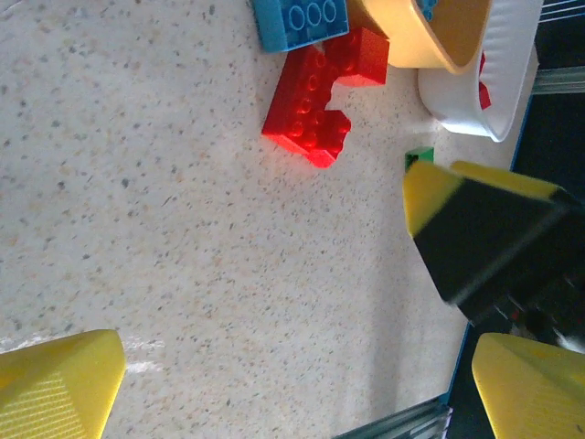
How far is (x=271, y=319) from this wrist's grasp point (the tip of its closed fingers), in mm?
189

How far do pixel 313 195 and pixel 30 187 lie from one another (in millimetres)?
187

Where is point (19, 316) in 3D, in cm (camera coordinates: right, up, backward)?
(-11.9, -4.3, -15.4)

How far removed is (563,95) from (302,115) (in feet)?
2.622

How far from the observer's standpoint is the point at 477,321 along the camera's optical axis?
0.510 ft

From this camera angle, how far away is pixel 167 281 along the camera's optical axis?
0.669 ft

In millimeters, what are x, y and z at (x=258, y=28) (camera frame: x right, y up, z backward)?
(-21, 117, -217)

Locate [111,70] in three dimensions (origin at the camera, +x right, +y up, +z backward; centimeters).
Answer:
(-8.4, 6.8, -16.3)

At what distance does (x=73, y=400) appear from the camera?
0.245 feet

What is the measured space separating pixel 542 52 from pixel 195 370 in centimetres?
86.3

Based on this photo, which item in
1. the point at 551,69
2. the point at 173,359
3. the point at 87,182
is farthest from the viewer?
the point at 551,69

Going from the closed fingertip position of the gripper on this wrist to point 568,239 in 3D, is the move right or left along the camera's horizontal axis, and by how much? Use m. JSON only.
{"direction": "right", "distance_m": 0.104}

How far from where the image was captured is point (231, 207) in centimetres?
22.8

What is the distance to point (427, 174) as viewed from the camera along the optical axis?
170mm

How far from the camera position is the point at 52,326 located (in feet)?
0.539

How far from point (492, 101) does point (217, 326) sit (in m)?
0.427

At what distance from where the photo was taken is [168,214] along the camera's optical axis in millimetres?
197

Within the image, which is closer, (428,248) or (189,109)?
(428,248)

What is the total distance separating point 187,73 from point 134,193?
7.0cm

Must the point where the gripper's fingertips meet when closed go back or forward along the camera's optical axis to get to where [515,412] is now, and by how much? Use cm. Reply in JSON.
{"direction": "back", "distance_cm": 1.7}

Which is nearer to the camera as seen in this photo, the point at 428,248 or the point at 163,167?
the point at 428,248

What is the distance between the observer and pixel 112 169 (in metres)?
0.171

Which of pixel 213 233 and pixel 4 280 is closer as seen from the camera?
pixel 4 280

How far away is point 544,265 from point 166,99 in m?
0.189

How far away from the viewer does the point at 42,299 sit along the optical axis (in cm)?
15.9

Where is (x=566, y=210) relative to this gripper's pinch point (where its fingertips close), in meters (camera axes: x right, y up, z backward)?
(0.101, 0.037, -0.038)

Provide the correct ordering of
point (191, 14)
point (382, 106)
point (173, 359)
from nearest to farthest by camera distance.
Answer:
point (191, 14) < point (173, 359) < point (382, 106)
